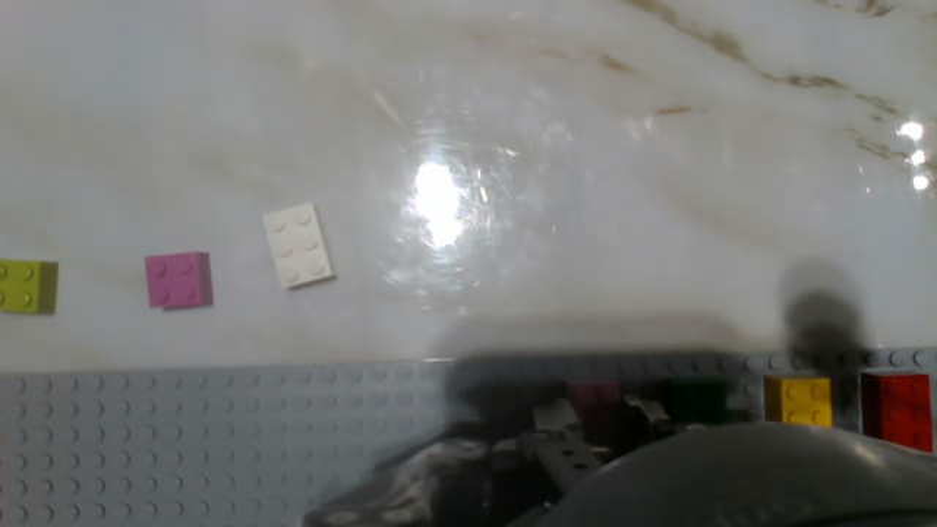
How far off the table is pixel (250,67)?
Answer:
0.0 cm
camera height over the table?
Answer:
21.5 cm
